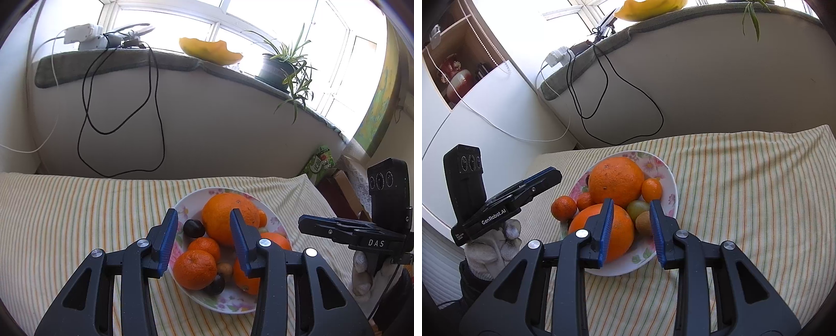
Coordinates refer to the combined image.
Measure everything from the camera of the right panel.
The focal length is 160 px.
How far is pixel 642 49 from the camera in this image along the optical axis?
0.30 metres

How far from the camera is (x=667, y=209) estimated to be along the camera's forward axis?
16.1 centimetres

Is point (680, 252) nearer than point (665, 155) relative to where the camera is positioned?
Yes

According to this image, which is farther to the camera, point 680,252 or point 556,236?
point 556,236

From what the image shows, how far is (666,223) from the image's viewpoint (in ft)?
0.29

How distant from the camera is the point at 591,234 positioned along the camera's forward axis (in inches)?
3.14

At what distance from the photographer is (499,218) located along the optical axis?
4.19 inches

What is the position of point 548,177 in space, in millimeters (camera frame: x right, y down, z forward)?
(-94, 16, 167)

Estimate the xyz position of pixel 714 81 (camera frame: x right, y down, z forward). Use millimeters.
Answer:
(199, -195, 302)

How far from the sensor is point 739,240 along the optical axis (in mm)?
121

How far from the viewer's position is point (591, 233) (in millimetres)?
81

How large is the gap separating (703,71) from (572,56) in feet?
1.28

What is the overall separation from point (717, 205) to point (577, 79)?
1.547 feet

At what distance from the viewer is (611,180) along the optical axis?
177 millimetres

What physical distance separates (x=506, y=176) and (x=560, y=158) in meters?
0.24

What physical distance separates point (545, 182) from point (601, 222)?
0.357ft

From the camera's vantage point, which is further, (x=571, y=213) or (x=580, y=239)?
(x=571, y=213)
